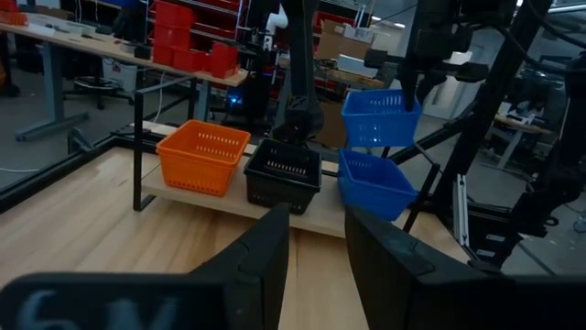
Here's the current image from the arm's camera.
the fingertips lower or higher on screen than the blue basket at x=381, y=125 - lower
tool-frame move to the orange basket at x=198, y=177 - 152 mm to the left, then 104 mm down, then 302 mm forward
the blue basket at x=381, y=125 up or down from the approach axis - down
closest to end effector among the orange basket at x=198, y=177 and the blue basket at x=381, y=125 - the orange basket
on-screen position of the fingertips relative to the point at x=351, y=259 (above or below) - above
